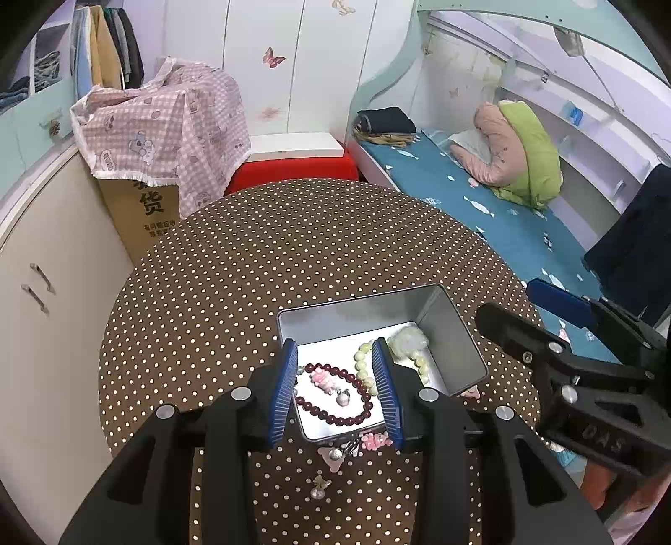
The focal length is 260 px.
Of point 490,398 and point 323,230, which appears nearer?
point 490,398

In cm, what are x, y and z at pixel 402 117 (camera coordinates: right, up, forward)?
(39.4, 98.8, 130.3)

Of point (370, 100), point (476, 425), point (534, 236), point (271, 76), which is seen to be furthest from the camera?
point (370, 100)

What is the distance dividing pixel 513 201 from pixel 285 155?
4.303 ft

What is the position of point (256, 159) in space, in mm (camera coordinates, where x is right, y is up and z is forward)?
(-423, 640, 1218)

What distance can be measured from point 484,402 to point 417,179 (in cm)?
111.7

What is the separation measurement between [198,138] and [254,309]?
741mm

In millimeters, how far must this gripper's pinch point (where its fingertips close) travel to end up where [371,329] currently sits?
132

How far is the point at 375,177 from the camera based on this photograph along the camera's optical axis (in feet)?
4.182

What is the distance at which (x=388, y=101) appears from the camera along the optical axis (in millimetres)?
1386

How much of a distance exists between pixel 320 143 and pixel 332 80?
0.436 metres

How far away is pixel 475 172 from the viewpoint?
1260mm

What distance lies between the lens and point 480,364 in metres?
0.177

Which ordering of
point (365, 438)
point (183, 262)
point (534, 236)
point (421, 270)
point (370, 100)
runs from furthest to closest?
point (370, 100) > point (534, 236) > point (421, 270) > point (183, 262) > point (365, 438)

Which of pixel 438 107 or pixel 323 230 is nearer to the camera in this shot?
pixel 323 230

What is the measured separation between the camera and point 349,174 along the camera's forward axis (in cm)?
139.0

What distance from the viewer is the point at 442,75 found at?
125.3 centimetres

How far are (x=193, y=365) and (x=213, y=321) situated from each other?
0.052 meters

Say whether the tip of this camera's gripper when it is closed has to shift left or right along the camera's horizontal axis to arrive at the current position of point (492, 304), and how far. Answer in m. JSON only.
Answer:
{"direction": "right", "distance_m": 0.078}

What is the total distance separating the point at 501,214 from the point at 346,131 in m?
1.104

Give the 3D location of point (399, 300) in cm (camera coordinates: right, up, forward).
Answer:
(5.5, -1.7, 22.4)

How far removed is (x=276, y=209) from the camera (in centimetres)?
37.4

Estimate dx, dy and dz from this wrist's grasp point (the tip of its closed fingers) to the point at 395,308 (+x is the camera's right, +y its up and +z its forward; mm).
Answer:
(54, 9, 104)

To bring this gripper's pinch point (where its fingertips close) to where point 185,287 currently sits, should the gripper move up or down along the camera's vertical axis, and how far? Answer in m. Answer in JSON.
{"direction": "up", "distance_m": 0.027}

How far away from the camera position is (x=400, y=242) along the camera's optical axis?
0.360m

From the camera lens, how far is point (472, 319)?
289 mm

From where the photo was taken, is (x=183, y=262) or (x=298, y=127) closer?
(x=183, y=262)
